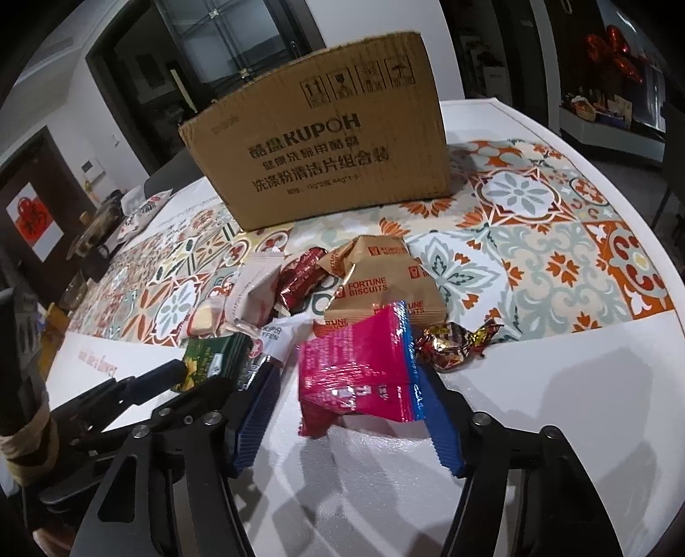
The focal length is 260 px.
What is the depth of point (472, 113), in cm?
35.8
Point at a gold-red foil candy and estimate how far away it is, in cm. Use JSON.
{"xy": [445, 345], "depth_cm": 11.9}
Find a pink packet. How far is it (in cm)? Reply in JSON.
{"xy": [360, 368], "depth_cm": 10.7}
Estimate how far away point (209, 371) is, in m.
0.149
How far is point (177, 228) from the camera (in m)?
0.444
